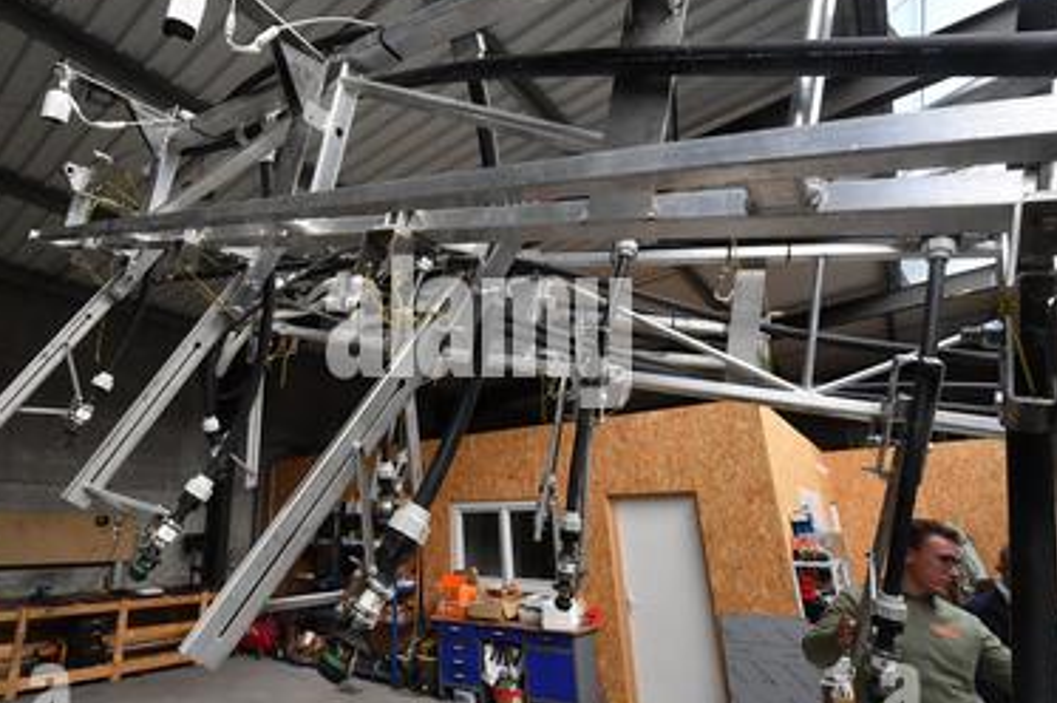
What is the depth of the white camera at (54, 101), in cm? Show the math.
Edges: (57, 83), (57, 123)
Real size ≈ 12.0 cm
Size in the image = 123 − 83 = 40 px
Focal length ≈ 620 px
Depth = focal length × real size / size in the image = 620 × 12.0 / 40 = 186.0 cm
